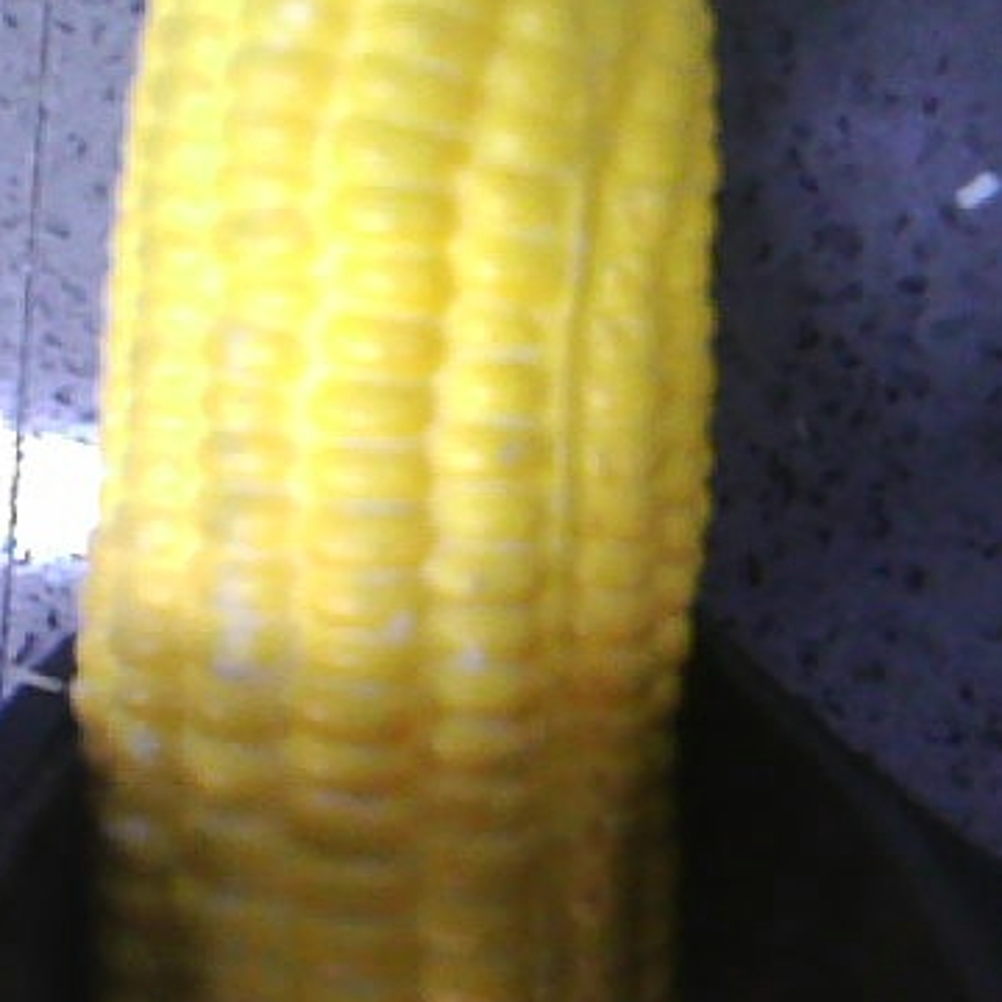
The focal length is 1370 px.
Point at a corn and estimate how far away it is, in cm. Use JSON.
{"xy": [407, 393], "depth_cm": 8.6}
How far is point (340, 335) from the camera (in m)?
0.09
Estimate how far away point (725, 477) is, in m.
0.13
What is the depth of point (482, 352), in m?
0.09
